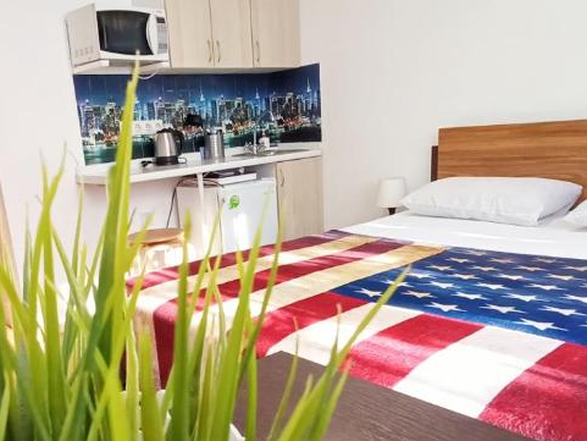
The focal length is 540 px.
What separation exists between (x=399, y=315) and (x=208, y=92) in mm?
3211

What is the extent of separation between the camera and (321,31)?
420 cm

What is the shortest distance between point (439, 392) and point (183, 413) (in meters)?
0.93

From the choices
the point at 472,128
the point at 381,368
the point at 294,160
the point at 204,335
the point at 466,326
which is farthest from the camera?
the point at 294,160

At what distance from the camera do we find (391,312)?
1489 mm

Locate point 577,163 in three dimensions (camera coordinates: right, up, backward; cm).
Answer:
(142, 26, -304)

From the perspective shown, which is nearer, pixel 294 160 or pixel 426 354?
pixel 426 354

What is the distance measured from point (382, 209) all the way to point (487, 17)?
126 centimetres

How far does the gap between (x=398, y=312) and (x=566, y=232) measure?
4.62 feet

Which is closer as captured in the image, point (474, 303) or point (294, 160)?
point (474, 303)

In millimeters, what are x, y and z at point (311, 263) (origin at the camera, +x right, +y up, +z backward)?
(59, -172, -2079)

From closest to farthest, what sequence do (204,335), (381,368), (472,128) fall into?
(204,335)
(381,368)
(472,128)

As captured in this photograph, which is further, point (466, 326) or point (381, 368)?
point (466, 326)

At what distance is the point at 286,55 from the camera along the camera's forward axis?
14.0 feet

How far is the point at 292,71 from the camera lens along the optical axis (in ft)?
14.9

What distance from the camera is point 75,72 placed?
338cm

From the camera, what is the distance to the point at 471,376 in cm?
112

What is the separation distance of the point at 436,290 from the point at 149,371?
155 cm

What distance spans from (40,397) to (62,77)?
3.46 m

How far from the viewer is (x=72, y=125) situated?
3371 mm

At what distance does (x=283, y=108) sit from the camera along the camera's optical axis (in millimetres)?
4642

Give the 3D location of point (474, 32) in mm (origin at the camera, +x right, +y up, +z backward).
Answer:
(1004, 1047, -3458)

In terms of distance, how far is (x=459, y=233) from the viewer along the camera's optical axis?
2.63m
